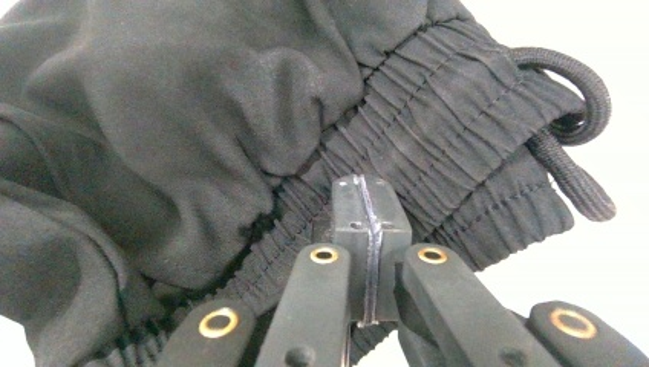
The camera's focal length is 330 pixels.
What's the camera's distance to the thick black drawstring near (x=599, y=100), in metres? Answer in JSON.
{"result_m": 0.089}

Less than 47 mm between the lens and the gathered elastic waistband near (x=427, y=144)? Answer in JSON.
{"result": false}

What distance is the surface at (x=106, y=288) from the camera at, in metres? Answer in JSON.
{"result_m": 0.105}

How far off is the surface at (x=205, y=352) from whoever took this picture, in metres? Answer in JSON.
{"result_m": 0.049}

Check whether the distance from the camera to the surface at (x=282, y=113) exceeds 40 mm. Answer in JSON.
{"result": true}

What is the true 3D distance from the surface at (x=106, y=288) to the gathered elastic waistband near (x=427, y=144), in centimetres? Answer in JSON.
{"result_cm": 10.8}

